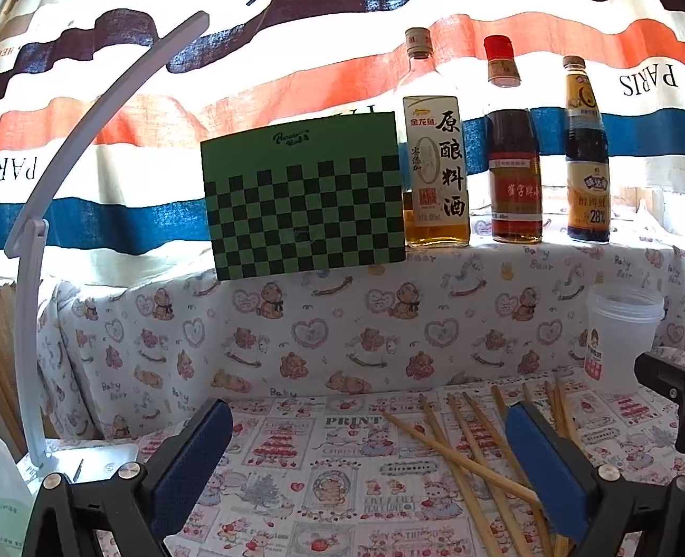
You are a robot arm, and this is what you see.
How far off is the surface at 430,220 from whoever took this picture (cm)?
31.7 centimetres
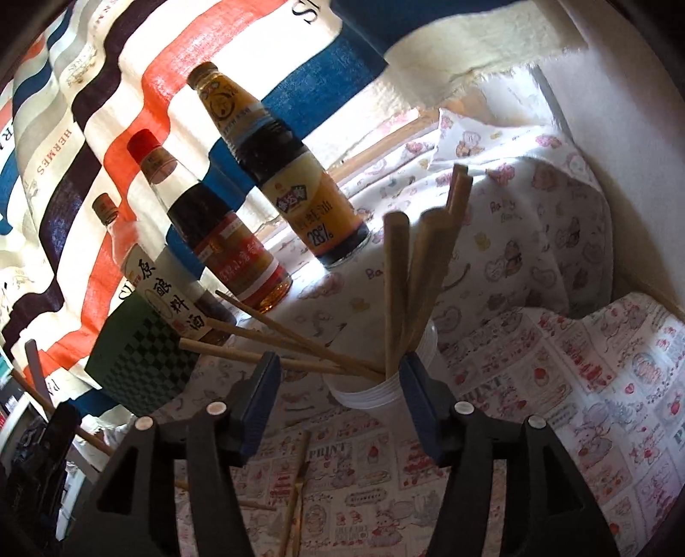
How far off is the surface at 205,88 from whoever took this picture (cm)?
15.9 centimetres
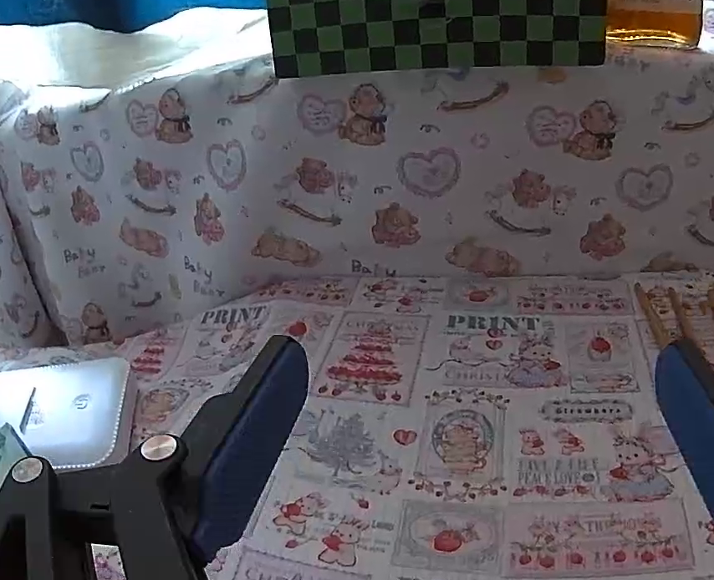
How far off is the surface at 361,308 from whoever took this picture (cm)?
31.8 centimetres
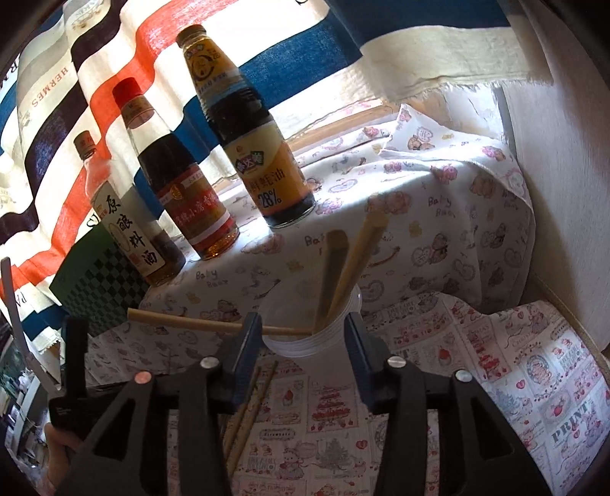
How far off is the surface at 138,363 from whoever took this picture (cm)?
34.5 centimetres
